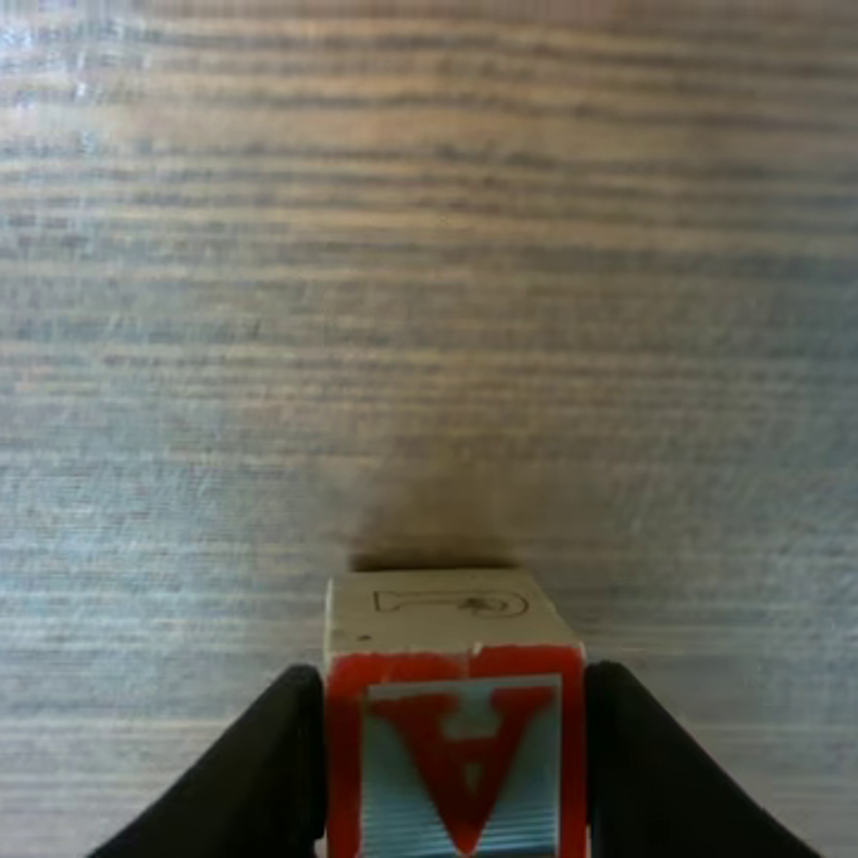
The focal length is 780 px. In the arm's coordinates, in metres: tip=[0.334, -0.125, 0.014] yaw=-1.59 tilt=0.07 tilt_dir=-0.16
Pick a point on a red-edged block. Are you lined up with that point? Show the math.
Red-edged block: at (454, 654)
Going straight down, the gripper lands at: (453, 704)
Error right in the image ≈ 0.000 m
Error up in the image ≈ 0.014 m
Image right, in the arm's axes = (cos(yaw), sin(yaw)) = (cos(-1.59), sin(-1.59)) = (-0.019, -1.000)
Image up, in the arm's axes = (-sin(yaw), cos(yaw)) = (1.000, -0.019)
Move = error right × image right + error up × image up = 0.000 × (-0.019, -1.000) + 0.014 × (1.000, -0.019) = (0.014, 0.000) m
New position = tip + move = (0.334, -0.125) + (0.014, 0.000) = (0.348, -0.125) m
Length of the move = √(0.014² + 0.000²) = 0.014 m
Lined up (within 0.02 m)? 0.014 < 0.02, so yes
